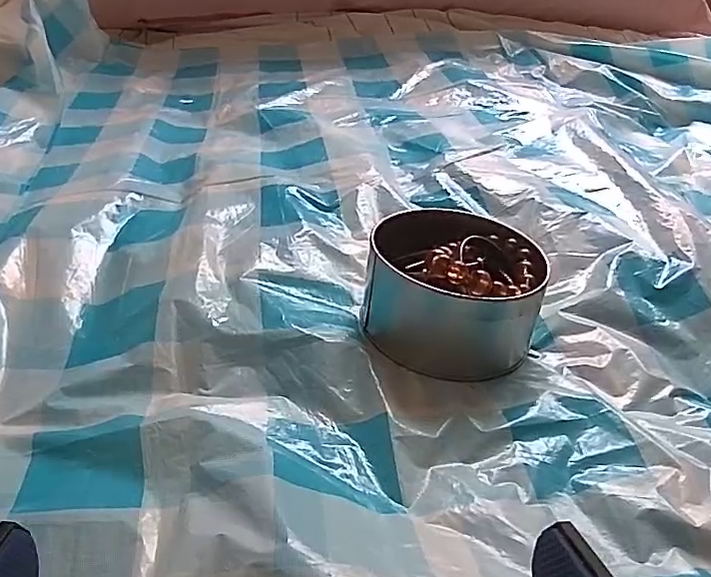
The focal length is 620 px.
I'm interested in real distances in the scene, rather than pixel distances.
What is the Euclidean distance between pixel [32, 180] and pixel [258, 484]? 15.4 in
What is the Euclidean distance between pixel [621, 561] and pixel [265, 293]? 8.9 in
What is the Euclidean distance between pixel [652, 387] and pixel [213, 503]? 9.1 in
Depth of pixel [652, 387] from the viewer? 11.8 in
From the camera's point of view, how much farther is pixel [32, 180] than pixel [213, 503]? 10.4 in
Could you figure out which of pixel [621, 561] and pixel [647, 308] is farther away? pixel [647, 308]
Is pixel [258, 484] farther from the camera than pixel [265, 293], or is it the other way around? pixel [265, 293]
